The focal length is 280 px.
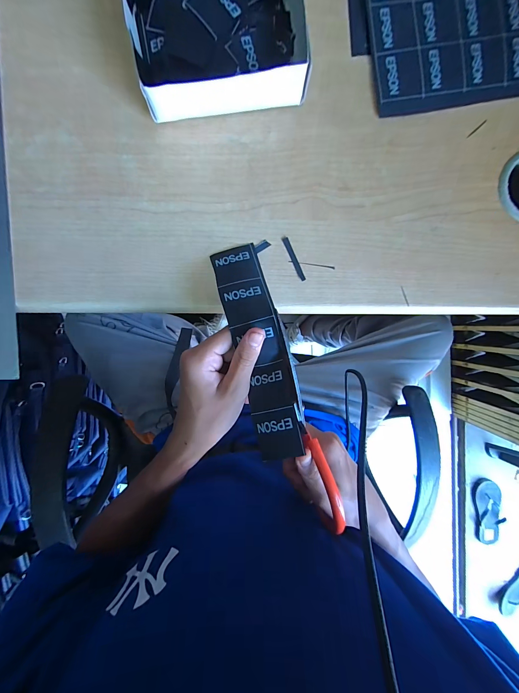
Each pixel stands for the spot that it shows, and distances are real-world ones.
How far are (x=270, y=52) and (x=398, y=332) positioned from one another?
45.8cm

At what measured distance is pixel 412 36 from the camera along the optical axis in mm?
256

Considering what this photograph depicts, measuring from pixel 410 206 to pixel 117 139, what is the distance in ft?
0.919

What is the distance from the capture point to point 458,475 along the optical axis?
1.111 m

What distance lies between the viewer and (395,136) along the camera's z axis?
266 mm

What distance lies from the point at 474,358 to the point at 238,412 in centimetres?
120.7

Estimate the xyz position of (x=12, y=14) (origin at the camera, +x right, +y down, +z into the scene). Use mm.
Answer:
(-213, -286, 243)

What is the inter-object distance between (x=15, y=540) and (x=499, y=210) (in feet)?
3.356

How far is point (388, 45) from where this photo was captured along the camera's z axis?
0.256 meters

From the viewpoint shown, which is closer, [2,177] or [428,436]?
[2,177]

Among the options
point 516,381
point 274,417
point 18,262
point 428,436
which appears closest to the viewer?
point 274,417

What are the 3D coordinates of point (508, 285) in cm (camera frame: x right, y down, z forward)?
(24.7, -6.0, 28.0)

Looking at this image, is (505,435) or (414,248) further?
(505,435)

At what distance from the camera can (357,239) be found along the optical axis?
0.273m

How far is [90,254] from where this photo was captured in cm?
25.9

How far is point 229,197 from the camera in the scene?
26.3 cm

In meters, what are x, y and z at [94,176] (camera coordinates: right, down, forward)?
(-0.150, -0.154, 0.257)

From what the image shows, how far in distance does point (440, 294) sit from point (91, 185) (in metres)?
0.347

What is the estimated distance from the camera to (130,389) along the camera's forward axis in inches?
20.17

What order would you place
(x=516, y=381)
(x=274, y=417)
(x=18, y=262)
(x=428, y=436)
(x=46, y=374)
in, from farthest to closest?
(x=516, y=381) > (x=46, y=374) > (x=428, y=436) > (x=18, y=262) > (x=274, y=417)

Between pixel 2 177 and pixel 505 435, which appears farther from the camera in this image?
pixel 505 435

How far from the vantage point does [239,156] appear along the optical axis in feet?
0.851

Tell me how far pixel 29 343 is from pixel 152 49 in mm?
668
